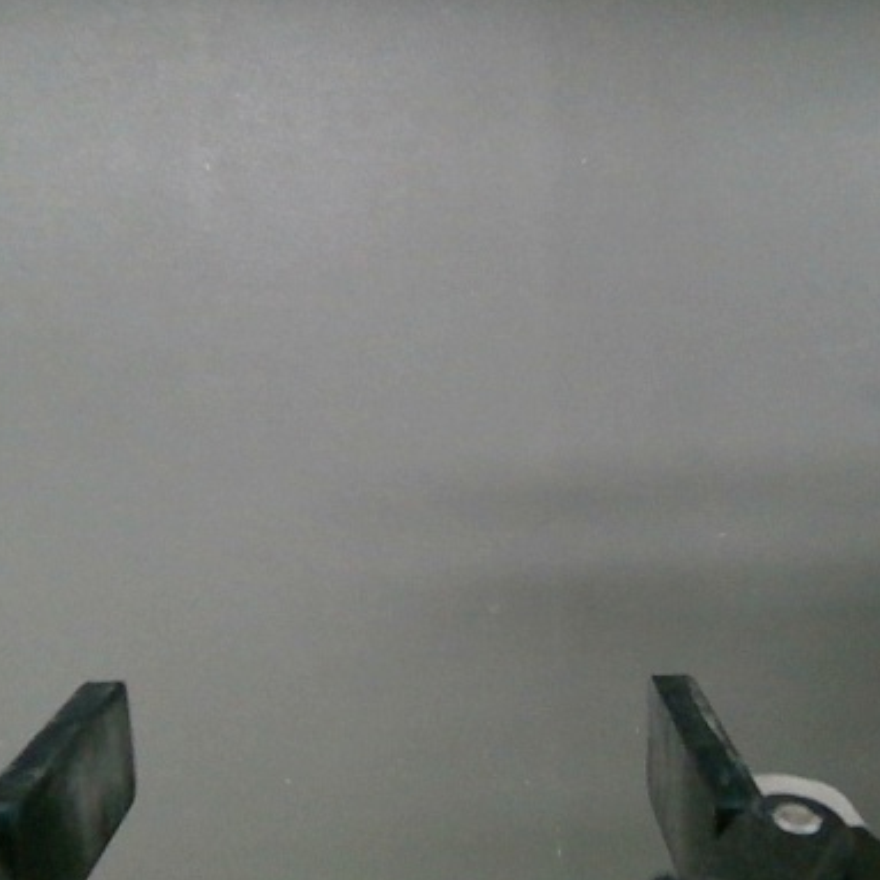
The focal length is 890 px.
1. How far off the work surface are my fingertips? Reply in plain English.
The drop is 40.6 centimeters.
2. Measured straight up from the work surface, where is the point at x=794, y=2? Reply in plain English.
Its height is 0.0 centimeters.
